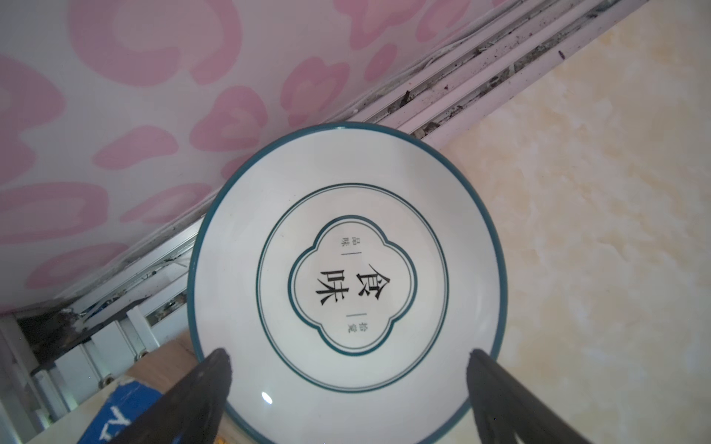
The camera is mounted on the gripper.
(1) What is the distance that the fingertips are from the white plate @ [347, 269]?
Solution: 3.3 in
